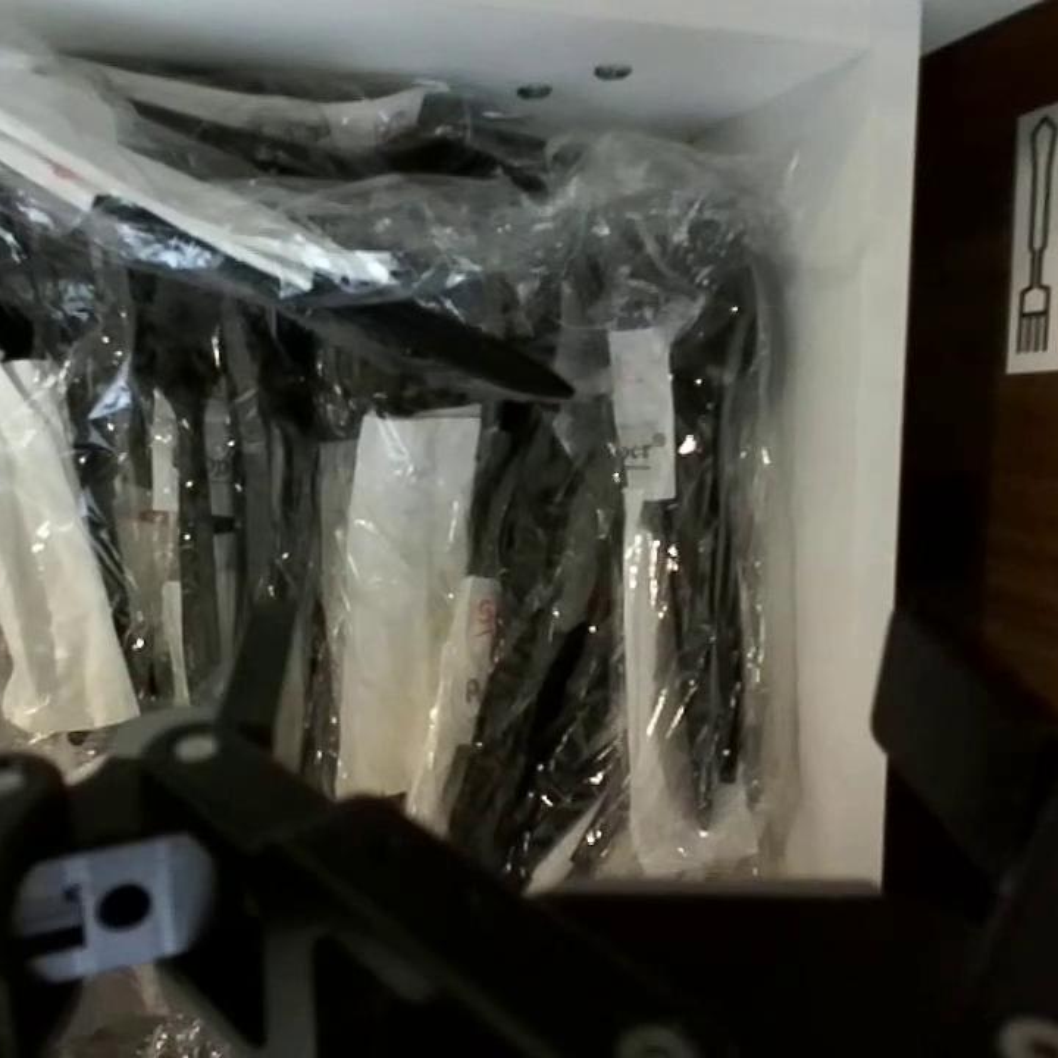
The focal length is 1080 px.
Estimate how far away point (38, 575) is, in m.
0.27
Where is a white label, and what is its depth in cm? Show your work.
Position in the image: (1045, 127)
Edges: (1033, 372), (1048, 108)
Apparent size = √((1048 − 1033)² + (372 − 108)²) = 264 px
Real size ≈ 7.3 cm
Depth = focal length × real size ÷ apparent size = 1080 × 7.3 ÷ 264 = 29.9 cm
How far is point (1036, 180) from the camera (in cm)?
30.4
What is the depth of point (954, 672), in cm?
13.8
